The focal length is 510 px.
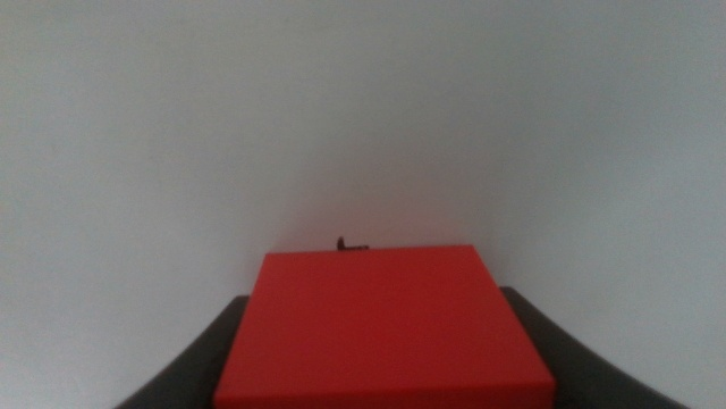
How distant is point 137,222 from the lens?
4.61 inches

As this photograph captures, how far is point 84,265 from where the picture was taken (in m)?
0.119

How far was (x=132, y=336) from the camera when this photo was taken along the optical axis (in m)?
0.126

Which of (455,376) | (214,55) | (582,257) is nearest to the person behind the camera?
(455,376)

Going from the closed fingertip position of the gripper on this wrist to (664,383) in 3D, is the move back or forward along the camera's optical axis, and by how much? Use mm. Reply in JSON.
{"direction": "forward", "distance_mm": 25}

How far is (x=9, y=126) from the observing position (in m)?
0.106

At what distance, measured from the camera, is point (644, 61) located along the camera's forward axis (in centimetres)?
11.6

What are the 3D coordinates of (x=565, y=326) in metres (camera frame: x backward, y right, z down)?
(-0.137, 0.054, 0.032)

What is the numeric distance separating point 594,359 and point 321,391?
0.045m

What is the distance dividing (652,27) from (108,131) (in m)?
0.120

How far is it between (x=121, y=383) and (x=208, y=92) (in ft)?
0.251

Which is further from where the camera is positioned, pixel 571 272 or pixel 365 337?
pixel 571 272

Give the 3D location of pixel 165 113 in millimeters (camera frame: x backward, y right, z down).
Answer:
(-109, -42, -19)

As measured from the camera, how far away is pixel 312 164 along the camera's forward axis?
0.115 m

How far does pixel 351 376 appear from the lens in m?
0.079

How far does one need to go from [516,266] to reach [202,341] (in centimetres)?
7.7

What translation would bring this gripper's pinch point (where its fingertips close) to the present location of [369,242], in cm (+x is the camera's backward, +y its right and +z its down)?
(-0.4, -0.3, -2.2)

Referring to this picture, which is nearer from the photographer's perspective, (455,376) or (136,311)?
(455,376)

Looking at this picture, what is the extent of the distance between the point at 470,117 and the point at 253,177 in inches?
1.99

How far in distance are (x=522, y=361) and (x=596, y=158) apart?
0.197 feet

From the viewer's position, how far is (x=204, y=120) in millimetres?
111

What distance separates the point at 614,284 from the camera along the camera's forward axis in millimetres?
134

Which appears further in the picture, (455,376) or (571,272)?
(571,272)

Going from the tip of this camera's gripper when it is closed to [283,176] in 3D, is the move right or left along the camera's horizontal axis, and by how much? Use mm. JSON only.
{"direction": "left", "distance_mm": 22}

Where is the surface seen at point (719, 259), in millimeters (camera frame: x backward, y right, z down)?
(-134, 93, 14)

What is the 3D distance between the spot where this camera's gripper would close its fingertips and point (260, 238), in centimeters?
3.6

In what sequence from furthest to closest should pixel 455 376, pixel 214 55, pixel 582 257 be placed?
pixel 582 257 > pixel 214 55 > pixel 455 376
